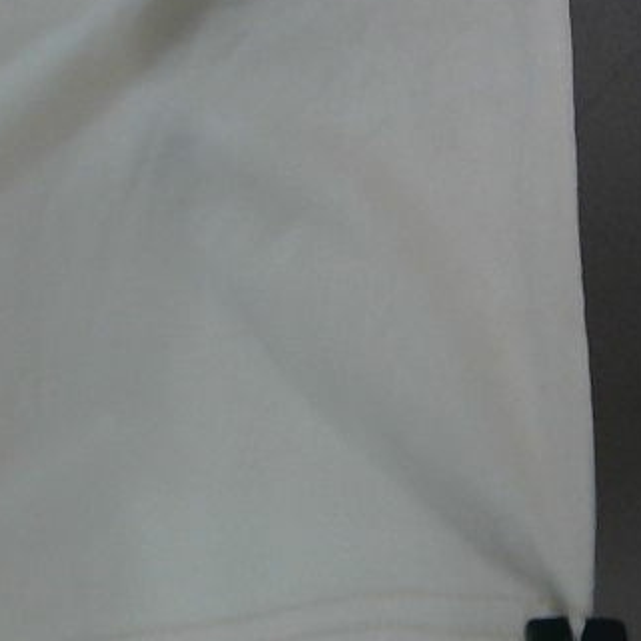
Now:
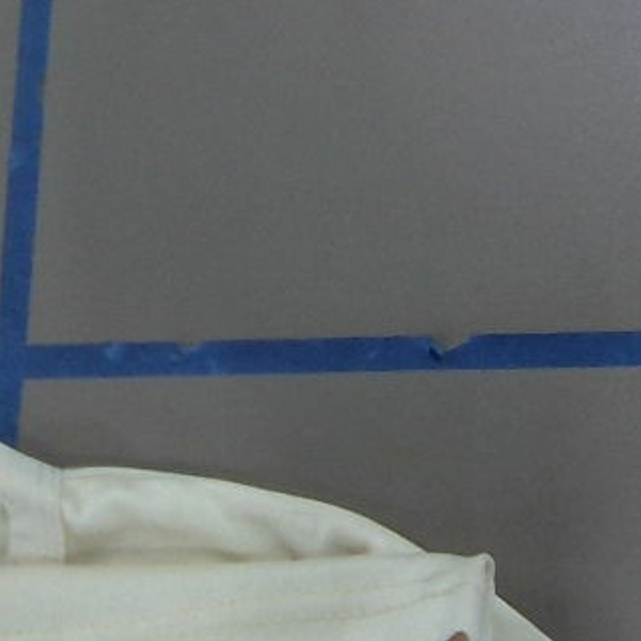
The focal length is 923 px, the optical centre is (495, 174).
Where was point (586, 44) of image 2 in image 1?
out of view
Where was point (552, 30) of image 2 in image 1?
out of view
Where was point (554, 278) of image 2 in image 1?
out of view
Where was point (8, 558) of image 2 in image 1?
out of view
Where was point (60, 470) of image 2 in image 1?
out of view
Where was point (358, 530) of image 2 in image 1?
out of view
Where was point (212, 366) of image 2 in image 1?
out of view
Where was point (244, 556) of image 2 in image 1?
out of view
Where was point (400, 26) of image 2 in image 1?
out of view
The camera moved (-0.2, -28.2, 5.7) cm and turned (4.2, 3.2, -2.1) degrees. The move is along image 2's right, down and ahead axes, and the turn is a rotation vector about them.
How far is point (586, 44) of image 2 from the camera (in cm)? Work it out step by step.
In image 1: out of view, so can't triangulate
Depth by eye ≈ 28.4 cm
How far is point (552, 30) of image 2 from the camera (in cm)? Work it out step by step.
In image 1: out of view, so can't triangulate
Depth by eye ≈ 28.6 cm
